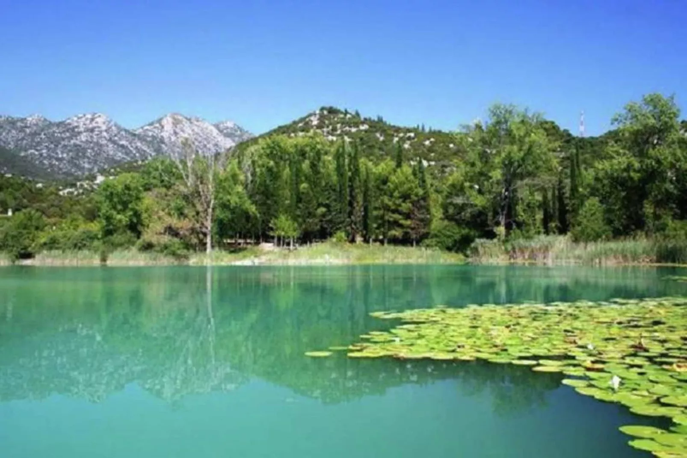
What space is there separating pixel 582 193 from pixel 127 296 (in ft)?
107

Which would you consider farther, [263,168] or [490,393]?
[263,168]

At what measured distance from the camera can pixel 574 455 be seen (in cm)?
424

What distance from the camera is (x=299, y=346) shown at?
8.51 metres

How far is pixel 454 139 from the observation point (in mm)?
44938

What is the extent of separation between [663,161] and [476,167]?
11.8 m

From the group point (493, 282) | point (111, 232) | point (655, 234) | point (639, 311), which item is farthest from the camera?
point (111, 232)

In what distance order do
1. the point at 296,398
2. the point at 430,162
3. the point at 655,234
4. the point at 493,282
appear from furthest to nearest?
1. the point at 430,162
2. the point at 655,234
3. the point at 493,282
4. the point at 296,398

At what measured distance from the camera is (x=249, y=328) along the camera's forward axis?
10.4 meters

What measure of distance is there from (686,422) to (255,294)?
510 inches

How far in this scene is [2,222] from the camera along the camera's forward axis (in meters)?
40.0

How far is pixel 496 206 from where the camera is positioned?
4097 cm

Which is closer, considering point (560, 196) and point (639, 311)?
point (639, 311)

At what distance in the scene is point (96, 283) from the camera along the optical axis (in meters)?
20.5

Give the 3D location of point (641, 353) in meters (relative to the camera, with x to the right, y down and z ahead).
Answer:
(3.29, 1.38, 7.05)

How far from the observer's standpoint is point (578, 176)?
145 feet

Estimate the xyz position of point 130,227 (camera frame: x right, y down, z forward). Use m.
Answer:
(-14.26, -0.07, 42.59)

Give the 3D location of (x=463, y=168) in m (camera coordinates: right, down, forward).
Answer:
(7.88, -4.00, 41.81)

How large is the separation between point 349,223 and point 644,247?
79.0 ft

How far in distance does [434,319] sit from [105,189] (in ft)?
121

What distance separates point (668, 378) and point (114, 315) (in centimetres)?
981

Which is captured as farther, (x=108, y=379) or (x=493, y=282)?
(x=493, y=282)

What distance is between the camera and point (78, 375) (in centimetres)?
684
